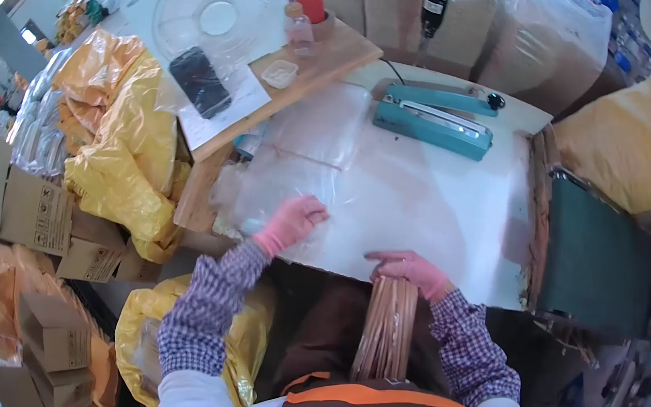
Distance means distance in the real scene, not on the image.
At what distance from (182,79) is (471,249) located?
0.754 m

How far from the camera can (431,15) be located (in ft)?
1.679

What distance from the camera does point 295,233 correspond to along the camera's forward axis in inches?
16.50

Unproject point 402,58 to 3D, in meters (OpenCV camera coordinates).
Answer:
(0.317, -0.589, 0.904)

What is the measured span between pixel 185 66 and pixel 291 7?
0.249 meters

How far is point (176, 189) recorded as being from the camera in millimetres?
672

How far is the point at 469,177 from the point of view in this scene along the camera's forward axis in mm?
592

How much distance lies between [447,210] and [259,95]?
0.502 meters

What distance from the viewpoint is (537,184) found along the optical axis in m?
0.550

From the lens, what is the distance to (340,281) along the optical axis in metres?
0.591

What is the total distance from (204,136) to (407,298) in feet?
1.707

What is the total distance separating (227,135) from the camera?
511 millimetres

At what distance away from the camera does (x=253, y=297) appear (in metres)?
1.078

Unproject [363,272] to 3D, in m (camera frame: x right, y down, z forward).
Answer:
(0.082, 0.149, 0.539)

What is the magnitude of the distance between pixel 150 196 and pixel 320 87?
0.503 meters

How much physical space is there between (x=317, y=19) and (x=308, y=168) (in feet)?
1.200

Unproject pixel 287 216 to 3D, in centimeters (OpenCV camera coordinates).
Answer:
(-6.1, 2.2, 41.7)

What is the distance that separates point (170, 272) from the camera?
103.6 cm
